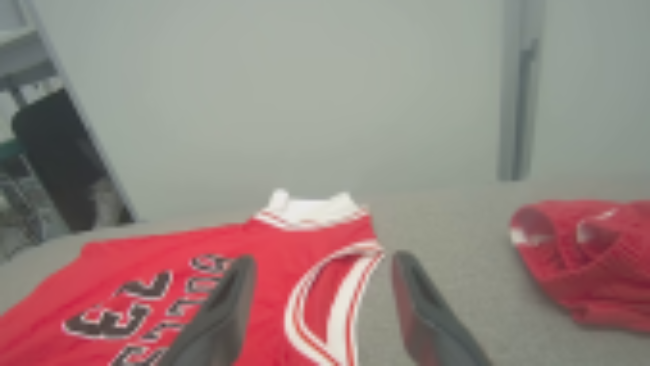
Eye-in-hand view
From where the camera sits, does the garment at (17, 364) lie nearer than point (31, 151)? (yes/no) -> yes
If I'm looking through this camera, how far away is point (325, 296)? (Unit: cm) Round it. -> 28 cm
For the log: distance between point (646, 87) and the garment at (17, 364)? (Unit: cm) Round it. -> 98 cm
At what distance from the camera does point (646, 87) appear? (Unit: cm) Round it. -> 63 cm
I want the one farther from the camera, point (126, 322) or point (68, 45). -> point (68, 45)
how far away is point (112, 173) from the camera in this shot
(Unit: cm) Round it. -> 89 cm
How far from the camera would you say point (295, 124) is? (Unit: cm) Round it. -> 77 cm
